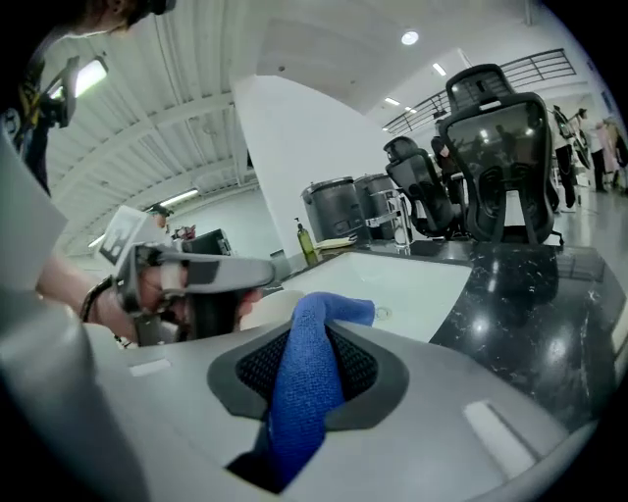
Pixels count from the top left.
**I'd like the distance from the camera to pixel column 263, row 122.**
about 1062 millimetres

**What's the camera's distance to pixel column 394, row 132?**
about 4297 millimetres

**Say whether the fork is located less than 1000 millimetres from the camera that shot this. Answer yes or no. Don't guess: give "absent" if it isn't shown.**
absent

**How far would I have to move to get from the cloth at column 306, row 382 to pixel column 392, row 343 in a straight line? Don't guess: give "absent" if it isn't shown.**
about 51 millimetres

